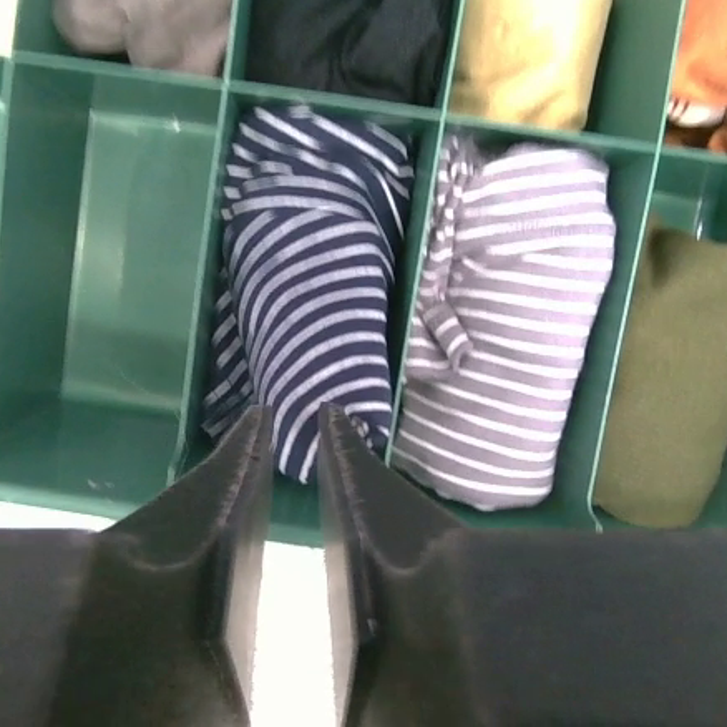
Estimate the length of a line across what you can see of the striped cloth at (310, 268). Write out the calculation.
True size ~ 10.2 cm
Edges: (291, 477), (324, 117)
Size in pixels = sqrt((324 - 291)**2 + (477 - 117)**2) = 362 px
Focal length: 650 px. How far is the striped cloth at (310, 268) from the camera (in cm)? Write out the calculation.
Depth = focal length * true size / size in pixels = 650 * 10.2 / 362 = 18.3 cm
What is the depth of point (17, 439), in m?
0.206
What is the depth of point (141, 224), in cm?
24.7
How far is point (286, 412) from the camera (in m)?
0.178
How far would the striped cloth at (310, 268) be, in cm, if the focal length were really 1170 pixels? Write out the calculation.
Depth = focal length * true size / size in pixels = 1170 * 10.2 / 362 = 33.0 cm
